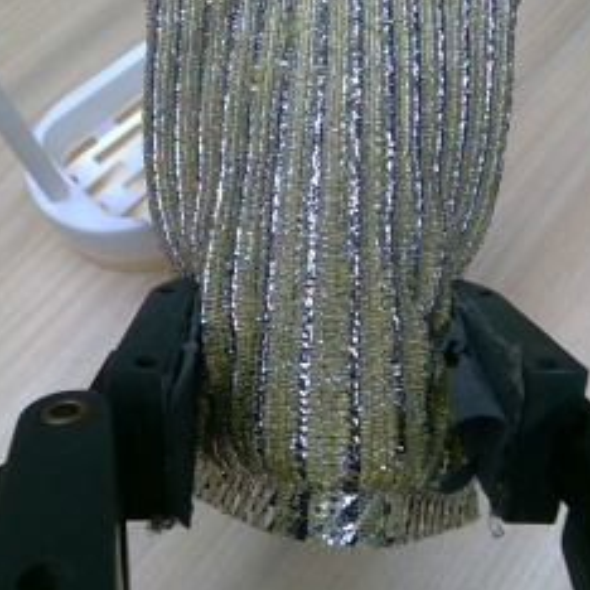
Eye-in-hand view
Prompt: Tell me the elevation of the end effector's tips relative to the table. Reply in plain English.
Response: The tips are 0.058 m up.

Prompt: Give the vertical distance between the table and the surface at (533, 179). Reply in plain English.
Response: It's 0.000 m up.

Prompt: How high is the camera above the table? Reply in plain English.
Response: The camera is at 0.165 m.

